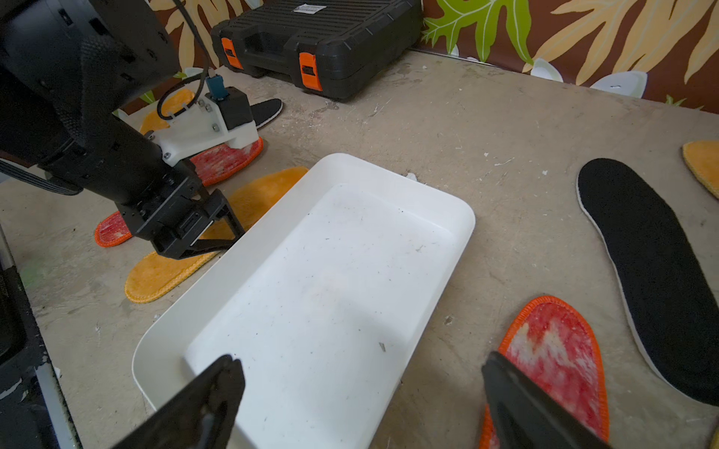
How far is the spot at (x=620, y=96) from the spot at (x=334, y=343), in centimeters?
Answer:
53.8cm.
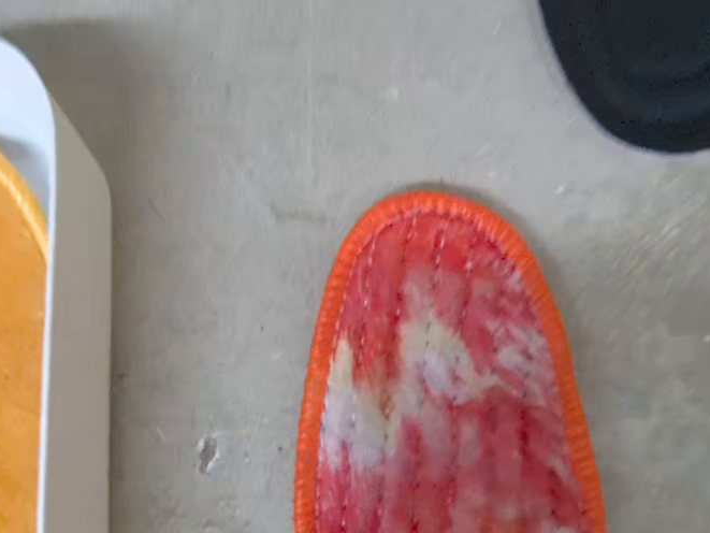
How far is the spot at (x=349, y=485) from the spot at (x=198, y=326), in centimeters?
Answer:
5.9cm.
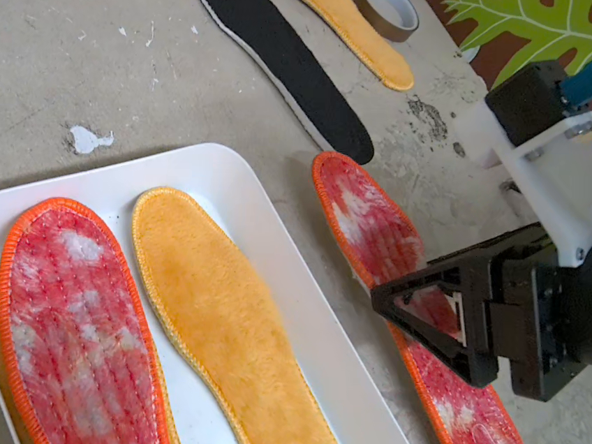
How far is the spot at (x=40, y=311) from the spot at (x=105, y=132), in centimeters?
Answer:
14.0cm.
